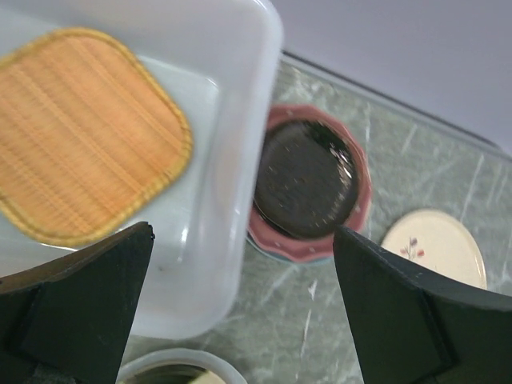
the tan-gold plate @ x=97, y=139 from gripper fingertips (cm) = 25.3
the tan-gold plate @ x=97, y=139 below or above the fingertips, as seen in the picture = above
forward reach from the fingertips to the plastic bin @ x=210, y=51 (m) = 0.268
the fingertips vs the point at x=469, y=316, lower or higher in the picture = higher
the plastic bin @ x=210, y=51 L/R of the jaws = left
